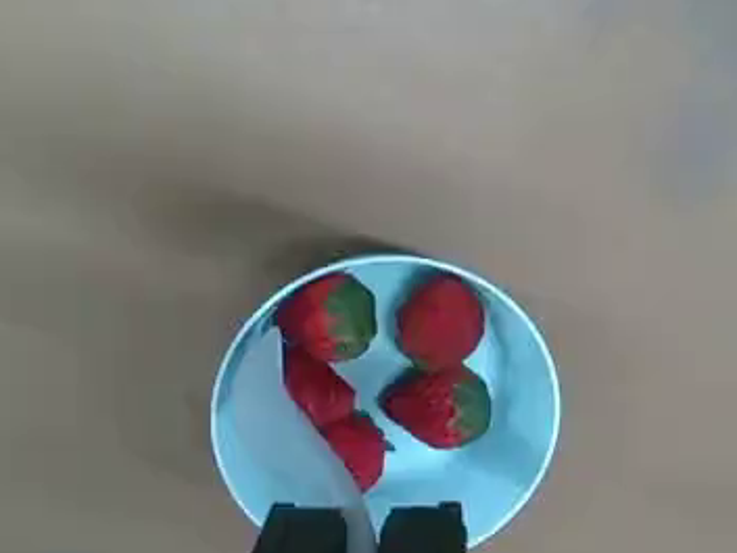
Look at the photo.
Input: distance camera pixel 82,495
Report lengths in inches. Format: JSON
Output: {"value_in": 12.8}
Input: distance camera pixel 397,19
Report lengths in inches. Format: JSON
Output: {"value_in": 11.2}
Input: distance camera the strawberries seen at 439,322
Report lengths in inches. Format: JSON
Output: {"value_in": 11.1}
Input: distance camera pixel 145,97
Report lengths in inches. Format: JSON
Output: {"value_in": 11.2}
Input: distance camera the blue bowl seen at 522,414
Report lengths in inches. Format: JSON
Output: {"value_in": 11.6}
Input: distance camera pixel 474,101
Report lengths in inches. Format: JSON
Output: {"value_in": 11.5}
